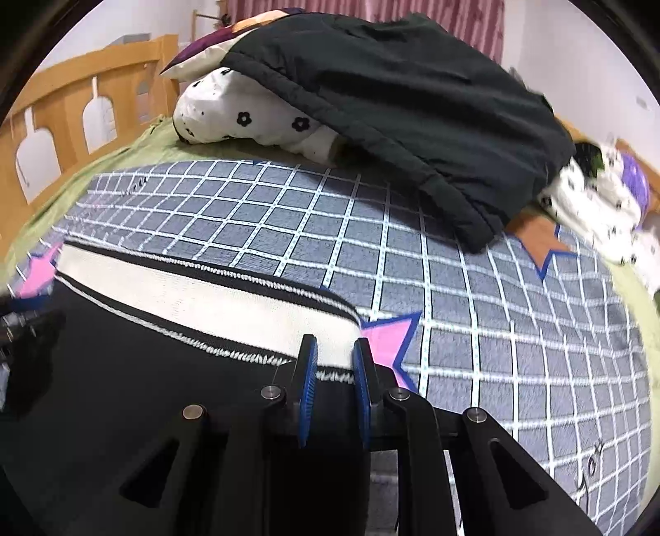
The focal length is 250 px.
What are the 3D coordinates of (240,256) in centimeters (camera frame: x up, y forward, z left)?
(2.2, 21.9, 8.5)

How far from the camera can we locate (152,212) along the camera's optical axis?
262 mm

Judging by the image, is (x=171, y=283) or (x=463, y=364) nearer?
(x=171, y=283)

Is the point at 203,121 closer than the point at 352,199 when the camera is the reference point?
No

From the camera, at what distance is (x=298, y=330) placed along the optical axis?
4.28 inches

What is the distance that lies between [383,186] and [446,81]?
0.540 ft

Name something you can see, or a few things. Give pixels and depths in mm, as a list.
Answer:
- waistband (206,297): 113 mm
- black jacket (412,115): 222 mm
- pants (144,371): 100 mm

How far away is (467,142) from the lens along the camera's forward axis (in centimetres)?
21.4

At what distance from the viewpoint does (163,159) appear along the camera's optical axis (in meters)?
0.407

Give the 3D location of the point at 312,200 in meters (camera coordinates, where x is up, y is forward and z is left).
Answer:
(0.092, 0.283, 0.025)

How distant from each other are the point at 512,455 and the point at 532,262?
0.978 ft

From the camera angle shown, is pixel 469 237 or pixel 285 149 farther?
pixel 285 149

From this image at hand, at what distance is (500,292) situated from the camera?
0.213 meters

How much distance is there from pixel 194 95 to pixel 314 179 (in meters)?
0.317

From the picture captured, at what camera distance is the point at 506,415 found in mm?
135

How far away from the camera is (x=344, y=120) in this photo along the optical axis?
23.1cm

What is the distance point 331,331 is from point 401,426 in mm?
53

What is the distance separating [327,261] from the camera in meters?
0.221
